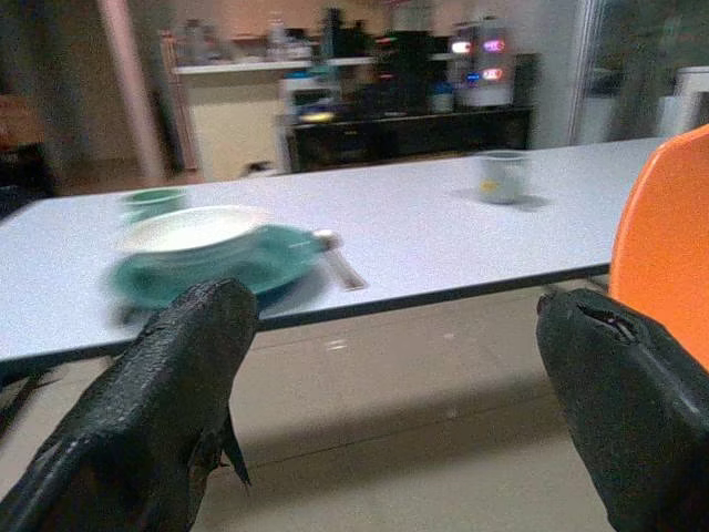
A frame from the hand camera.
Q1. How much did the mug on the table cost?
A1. Can't tell from the photo

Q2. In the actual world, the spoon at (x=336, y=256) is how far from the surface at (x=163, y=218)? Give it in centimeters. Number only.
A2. 20.7

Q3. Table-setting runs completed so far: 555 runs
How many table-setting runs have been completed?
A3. 555 runs

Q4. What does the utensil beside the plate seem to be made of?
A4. Metal, by the look of it

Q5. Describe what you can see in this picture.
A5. Two black gripper fingers are in front of a white table set with a white bowl on a teal plate, a green cup, a utensil and a pale mug, with an orange object at the right and cluttered shelves behind.

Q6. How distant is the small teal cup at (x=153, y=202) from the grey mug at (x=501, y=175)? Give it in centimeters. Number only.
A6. 53.1

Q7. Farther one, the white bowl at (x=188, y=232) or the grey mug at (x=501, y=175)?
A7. grey mug

